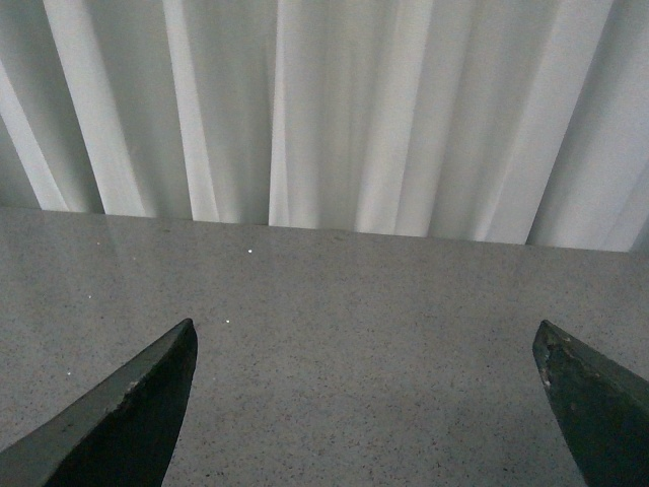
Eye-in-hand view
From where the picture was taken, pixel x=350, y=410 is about 0.384 metres away.
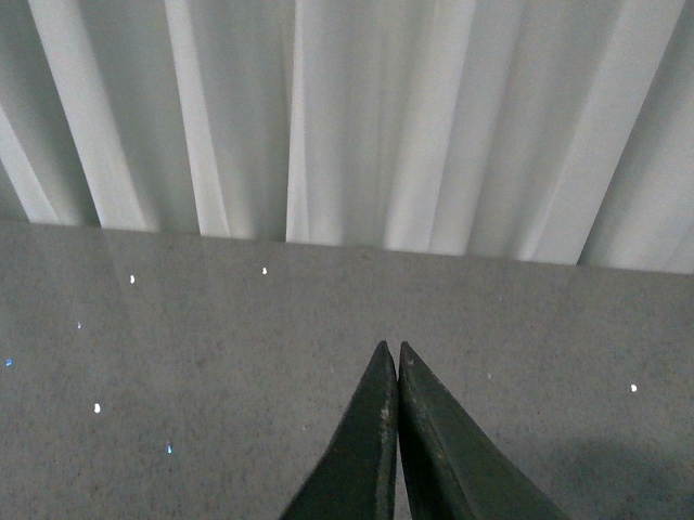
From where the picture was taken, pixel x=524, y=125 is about 0.546 metres away.
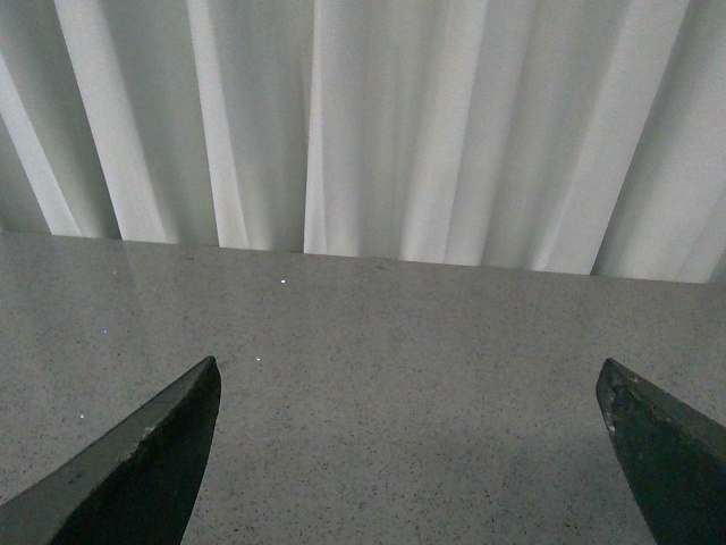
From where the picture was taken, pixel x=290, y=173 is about 0.655 metres away.
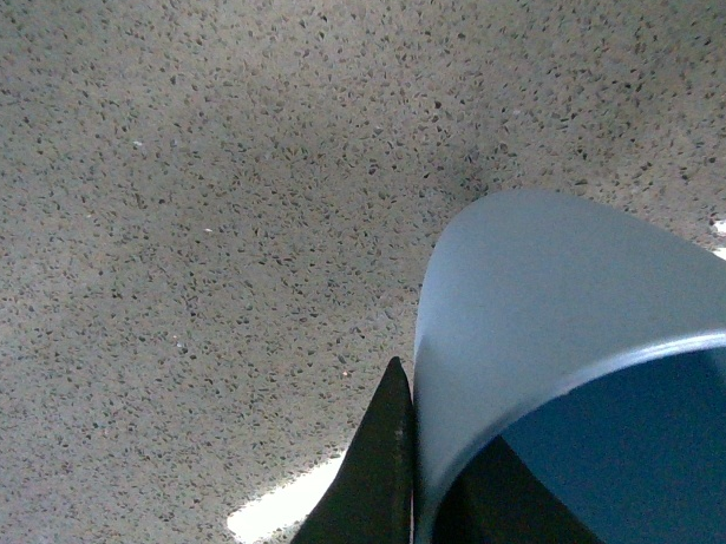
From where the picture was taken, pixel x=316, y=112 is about 0.189 metres away.
